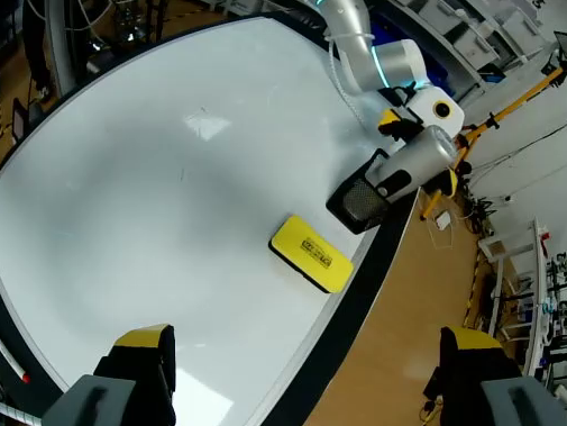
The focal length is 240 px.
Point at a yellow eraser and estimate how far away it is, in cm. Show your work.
Position in the image: (295, 242)
Endpoints: (279, 228), (345, 283)
Span in pixels = sqrt((345 - 279)^2 + (283 - 228)^2) = 86 px
True span ≈ 11.0 cm
Depth = focal length * true span / span in pixels = 240 * 11.0 / 86 = 30.7 cm
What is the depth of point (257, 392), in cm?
23.2
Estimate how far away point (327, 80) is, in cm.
48.0
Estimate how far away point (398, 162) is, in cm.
25.0
